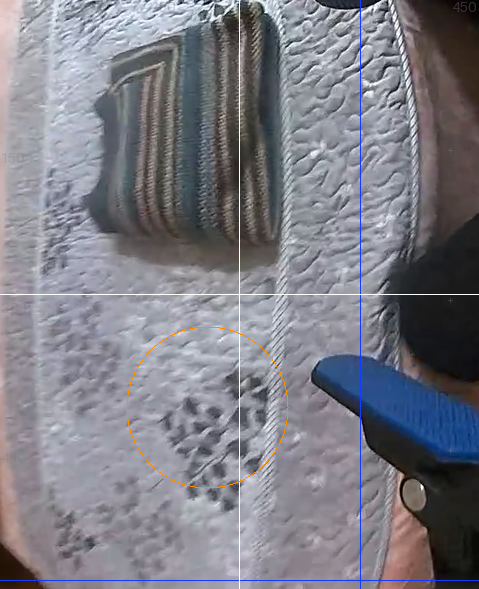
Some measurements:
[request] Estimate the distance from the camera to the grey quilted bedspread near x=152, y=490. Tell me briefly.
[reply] 25.9 inches.
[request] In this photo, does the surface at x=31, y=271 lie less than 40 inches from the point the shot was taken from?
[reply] yes
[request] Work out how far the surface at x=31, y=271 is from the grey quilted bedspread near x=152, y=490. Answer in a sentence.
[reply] I'd say 17.6 inches.
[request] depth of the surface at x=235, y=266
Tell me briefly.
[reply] Somewhere near 21.5 inches.
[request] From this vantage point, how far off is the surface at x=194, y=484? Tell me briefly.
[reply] Roughly 23.8 inches.
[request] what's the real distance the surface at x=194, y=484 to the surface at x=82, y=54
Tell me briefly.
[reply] Just about 27.5 inches.
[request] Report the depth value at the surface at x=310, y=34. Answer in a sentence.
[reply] The camera is 17.8 inches from the surface at x=310, y=34.
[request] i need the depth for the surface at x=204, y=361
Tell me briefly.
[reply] Close to 22.8 inches.
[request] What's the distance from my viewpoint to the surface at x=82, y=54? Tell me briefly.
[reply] Estimated at 27.1 inches.
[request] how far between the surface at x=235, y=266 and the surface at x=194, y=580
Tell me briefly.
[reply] About 19.0 inches apart.
